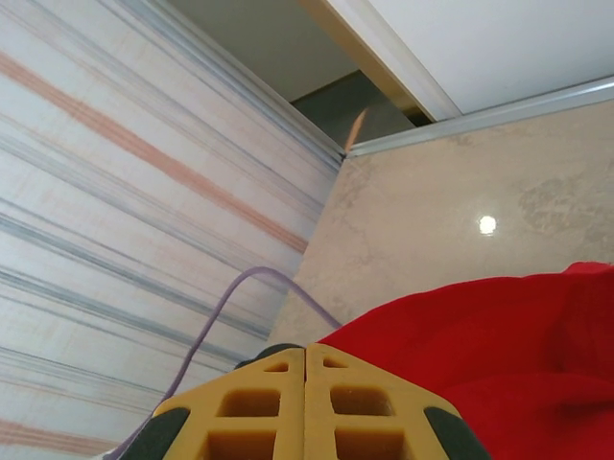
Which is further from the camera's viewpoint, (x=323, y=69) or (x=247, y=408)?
(x=323, y=69)

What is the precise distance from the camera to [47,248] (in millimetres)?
636

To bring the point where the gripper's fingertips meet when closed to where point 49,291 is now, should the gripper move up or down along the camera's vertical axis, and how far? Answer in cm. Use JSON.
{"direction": "down", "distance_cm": 7.5}

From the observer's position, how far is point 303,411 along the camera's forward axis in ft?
0.208

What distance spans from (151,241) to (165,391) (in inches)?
11.90

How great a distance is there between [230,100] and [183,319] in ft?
1.557

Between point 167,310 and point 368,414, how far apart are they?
746 mm

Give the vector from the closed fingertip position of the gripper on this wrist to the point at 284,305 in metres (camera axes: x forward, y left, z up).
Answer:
(0.722, 0.045, -0.134)

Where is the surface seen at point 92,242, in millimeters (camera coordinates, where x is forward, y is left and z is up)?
(676, 382, -27)

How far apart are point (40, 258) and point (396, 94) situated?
734mm

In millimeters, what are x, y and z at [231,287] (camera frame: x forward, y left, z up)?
(823, 159, -129)

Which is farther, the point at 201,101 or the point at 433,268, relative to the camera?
the point at 201,101

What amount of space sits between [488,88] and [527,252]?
14.09 inches

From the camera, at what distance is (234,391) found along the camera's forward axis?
72 mm

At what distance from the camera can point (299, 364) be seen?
80 millimetres

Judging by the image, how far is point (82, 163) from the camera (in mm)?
666

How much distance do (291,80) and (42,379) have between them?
3.195 meters

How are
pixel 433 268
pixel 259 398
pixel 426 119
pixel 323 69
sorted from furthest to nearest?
1. pixel 323 69
2. pixel 426 119
3. pixel 433 268
4. pixel 259 398

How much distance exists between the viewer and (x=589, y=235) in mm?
427

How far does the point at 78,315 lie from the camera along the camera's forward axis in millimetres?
662

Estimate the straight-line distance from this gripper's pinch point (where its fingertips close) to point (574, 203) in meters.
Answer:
0.493

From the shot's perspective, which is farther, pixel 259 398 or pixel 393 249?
pixel 393 249

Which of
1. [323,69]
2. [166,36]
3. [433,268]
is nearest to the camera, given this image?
[433,268]

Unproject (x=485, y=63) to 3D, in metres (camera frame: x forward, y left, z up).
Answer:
(0.637, -0.308, 0.279)

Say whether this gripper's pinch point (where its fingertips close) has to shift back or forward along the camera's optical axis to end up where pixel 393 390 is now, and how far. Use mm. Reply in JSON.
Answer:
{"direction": "back", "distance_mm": 24}

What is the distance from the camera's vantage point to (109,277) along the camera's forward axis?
69.1 centimetres

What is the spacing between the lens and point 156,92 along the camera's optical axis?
2.408 ft
